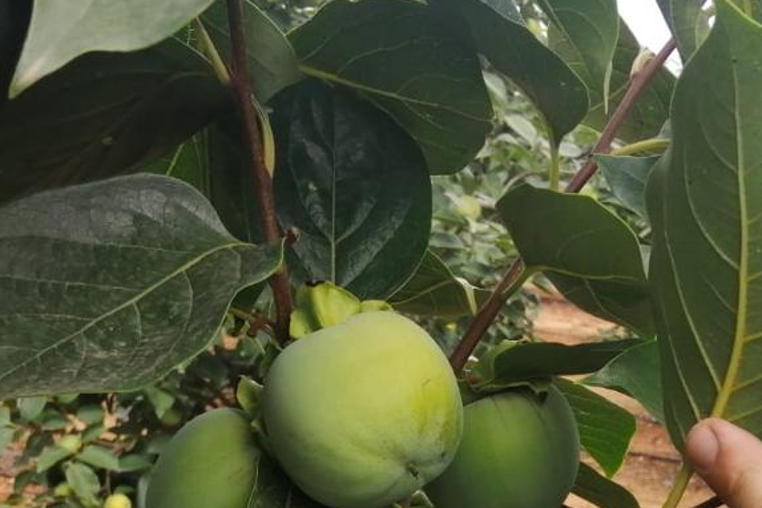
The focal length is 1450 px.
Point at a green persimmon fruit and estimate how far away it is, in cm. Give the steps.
Location: (363, 411)
Edges: (270, 448), (452, 375)
Apparent span = √((452 − 270)² + (448 − 375)²) = 196 px
True span ≈ 6.7 cm
Depth = focal length × true span ÷ apparent span = 1450 × 6.7 ÷ 196 = 49.6 cm
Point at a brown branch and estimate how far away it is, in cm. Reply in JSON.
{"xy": [257, 157], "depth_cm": 52.1}
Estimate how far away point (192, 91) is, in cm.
54.0
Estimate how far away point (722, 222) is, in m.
0.436
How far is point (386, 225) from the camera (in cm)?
58.0
